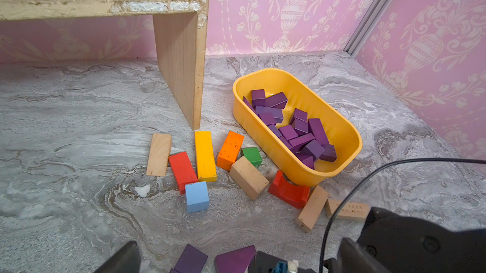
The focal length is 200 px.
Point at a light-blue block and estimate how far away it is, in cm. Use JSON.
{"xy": [197, 190], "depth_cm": 28.7}
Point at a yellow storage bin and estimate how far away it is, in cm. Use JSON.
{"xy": [275, 80], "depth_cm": 46.8}
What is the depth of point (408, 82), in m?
0.648
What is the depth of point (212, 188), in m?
0.325
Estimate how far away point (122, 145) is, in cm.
33.9
